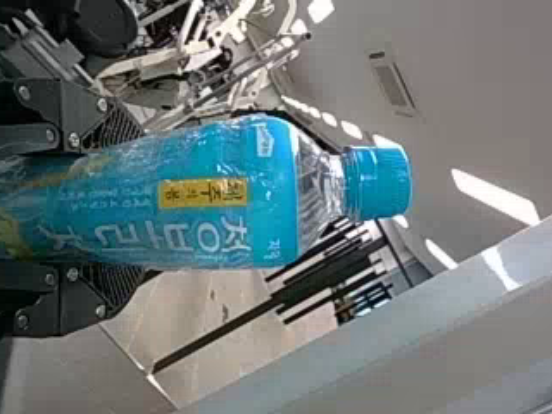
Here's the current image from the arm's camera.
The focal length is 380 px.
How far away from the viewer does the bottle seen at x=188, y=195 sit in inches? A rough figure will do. 5 inches, roughly.
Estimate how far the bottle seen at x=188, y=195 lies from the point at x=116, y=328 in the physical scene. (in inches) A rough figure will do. About 47 inches.
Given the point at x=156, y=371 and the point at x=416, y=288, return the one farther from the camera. The point at x=156, y=371.
